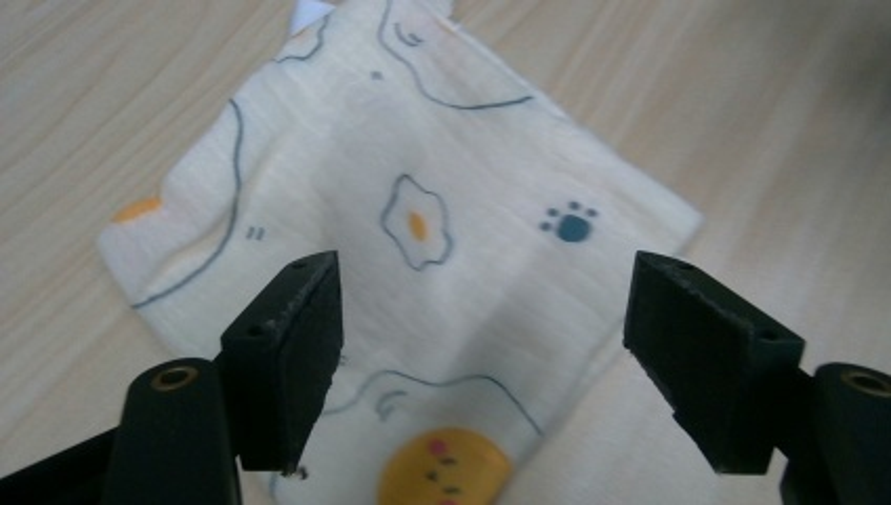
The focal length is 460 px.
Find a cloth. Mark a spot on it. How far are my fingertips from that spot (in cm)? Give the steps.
Where the fingertips would meet: at (487, 278), depth ≈ 11.2 cm
Cloth: at (421, 211), depth ≈ 16.3 cm
Ahead = object depth - fingertip depth = 16.3 - 11.2 = 5.1 cm
Right of the fingertips ≈ -1.9 cm
Down from the fingertips ≈ -2.1 cm
Straight-line distance = √(ahead² + right² + down²) = √(5.1² + (-1.9)² + (-2.1)²) = 5.8 cm
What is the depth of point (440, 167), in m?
0.169
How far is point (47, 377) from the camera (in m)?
0.143
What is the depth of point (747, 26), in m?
0.192
